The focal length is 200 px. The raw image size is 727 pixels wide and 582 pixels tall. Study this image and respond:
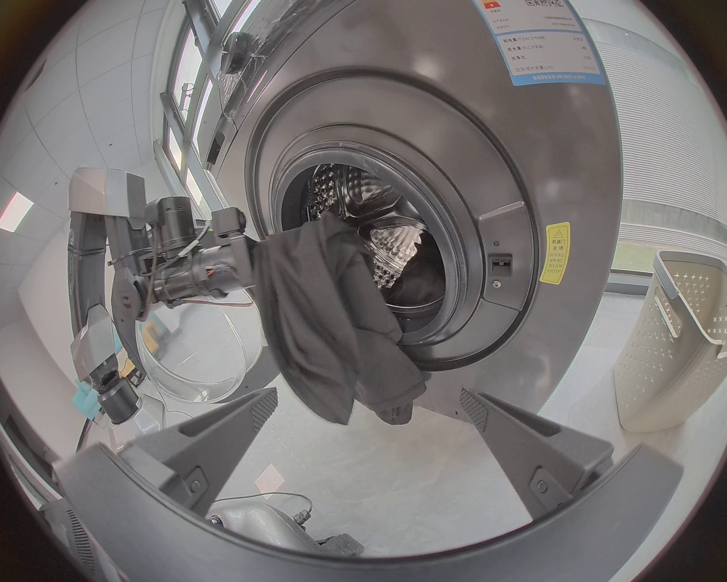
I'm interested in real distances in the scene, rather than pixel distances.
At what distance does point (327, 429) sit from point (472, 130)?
28.30 inches

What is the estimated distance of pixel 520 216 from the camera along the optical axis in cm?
11.8

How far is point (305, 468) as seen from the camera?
440mm

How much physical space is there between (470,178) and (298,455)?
74.8 centimetres

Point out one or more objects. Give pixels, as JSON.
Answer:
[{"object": "garment", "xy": [327, 318]}]

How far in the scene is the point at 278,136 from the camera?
188 mm

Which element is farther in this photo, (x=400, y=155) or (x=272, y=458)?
(x=272, y=458)

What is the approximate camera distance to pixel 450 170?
0.131 metres

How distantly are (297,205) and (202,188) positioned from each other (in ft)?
8.564

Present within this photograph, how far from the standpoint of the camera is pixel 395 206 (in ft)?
1.590

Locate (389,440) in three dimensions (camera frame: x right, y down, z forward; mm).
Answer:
(69, 402, 445)

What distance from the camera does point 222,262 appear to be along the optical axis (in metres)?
0.186

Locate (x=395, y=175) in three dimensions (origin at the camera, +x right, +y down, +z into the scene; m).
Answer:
(0.027, -0.100, 0.155)

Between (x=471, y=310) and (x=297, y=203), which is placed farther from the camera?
(x=297, y=203)

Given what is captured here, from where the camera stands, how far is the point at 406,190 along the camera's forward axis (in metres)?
0.160

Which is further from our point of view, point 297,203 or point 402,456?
point 402,456

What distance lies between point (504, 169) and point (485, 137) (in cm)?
2.6
